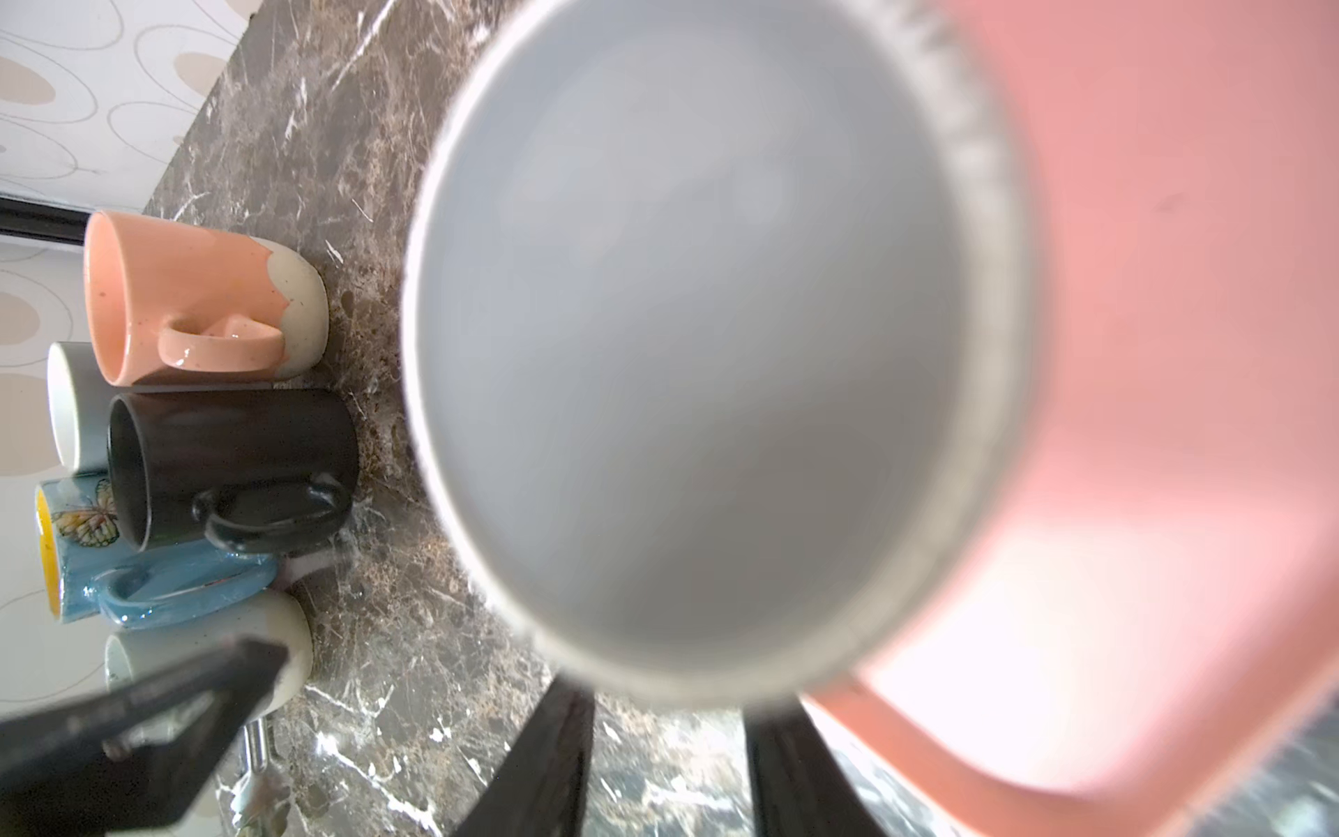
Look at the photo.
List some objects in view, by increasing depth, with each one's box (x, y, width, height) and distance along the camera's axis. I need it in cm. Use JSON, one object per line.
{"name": "peach mug", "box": [84, 211, 244, 175], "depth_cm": 24.3}
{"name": "black mug", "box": [108, 390, 250, 164], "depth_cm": 26.2}

